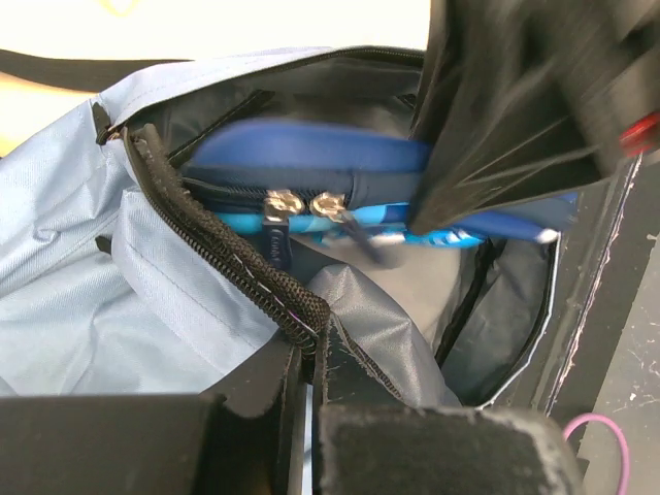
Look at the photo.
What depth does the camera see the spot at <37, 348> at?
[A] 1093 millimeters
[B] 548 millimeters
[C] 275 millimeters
C
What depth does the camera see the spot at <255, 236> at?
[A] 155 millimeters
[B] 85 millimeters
A
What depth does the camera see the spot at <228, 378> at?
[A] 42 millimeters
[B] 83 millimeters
B
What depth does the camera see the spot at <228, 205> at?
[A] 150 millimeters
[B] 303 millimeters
A
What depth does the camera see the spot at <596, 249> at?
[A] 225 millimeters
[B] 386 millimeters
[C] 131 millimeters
B
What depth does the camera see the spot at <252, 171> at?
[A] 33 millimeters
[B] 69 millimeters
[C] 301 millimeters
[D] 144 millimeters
D
